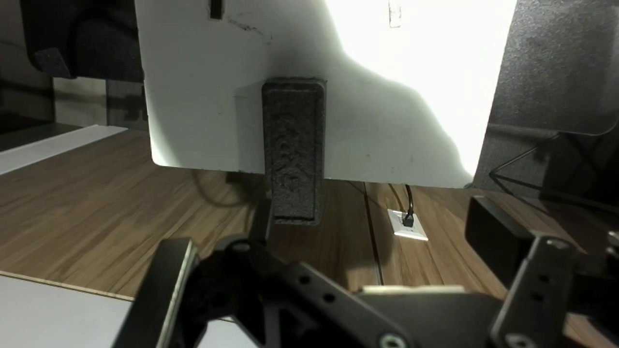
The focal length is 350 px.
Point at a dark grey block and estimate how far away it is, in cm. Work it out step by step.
Position in the image: (293, 95)
Endpoints: (293, 78), (293, 224)
Apparent span = 224 - 78 = 146 px
Real span ≈ 12.7 cm
Distance = focal length * real span / apparent span = 350 * 12.7 / 146 = 30.4 cm
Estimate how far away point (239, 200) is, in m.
0.918
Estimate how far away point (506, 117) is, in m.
0.351
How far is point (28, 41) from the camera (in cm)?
36.9
